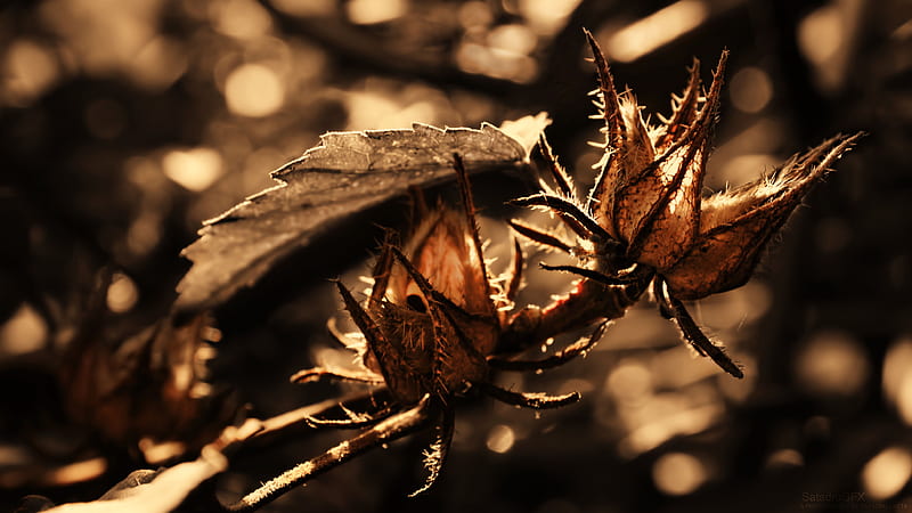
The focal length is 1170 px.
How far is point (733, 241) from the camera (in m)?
0.115
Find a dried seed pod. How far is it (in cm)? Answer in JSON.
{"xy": [662, 213], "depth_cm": 11.6}
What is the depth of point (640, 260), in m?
0.118
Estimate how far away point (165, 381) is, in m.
0.144
